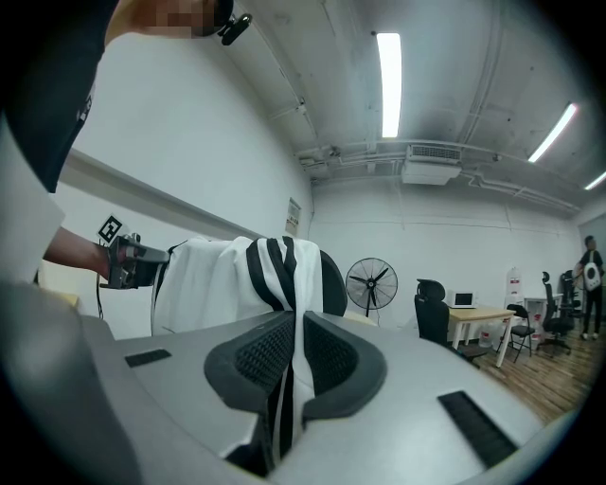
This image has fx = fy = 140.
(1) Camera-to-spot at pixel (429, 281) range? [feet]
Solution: 3.0
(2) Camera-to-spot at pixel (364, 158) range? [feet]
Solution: 7.6
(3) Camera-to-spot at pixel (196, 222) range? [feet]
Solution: 3.5
